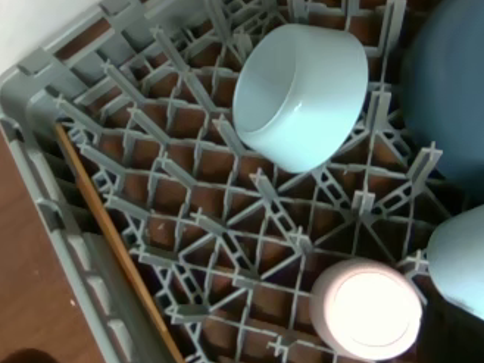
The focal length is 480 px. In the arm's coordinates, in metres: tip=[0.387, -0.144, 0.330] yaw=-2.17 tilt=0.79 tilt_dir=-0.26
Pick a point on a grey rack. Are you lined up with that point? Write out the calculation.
Grey rack: pixel (236, 228)
Spot straight below the gripper: (304, 327)
Offset right in the picture ≈ -0.053 m
Offset up in the picture ≈ 0.083 m
Picture right, in the arm's axes = (cos(yaw), sin(yaw)) = (cos(-2.17), sin(-2.17)) = (-0.564, -0.826)
Picture up, in the arm's axes = (-sin(yaw), cos(yaw)) = (0.826, -0.564)
Move = offset right × picture right + offset up × picture up = -0.053 × (-0.564, -0.826) + 0.083 × (0.826, -0.564) = (0.098, -0.003) m
Goal = tip + move = (0.387, -0.144) + (0.098, -0.003) = (0.485, -0.147) m
Distance to move = √(0.098² + (-0.003)²) = 0.098 m
Lined up (within 0.02 m)? 0.098 ≥ 0.02, so no
